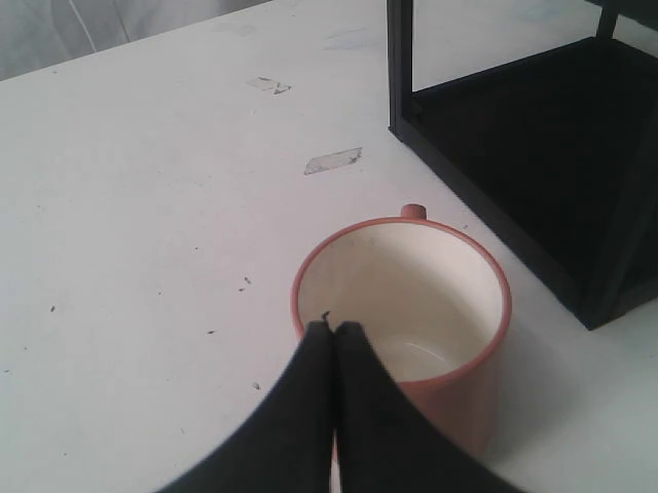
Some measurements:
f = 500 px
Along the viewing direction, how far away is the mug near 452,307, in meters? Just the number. 0.228
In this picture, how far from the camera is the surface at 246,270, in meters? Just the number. 0.328
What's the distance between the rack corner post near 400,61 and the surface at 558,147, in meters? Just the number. 0.132
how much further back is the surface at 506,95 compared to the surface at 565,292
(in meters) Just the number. 0.148
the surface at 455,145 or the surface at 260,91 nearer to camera surface at 455,145
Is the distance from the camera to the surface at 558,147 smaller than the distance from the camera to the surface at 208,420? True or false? False.
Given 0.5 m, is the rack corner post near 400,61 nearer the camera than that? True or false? True.
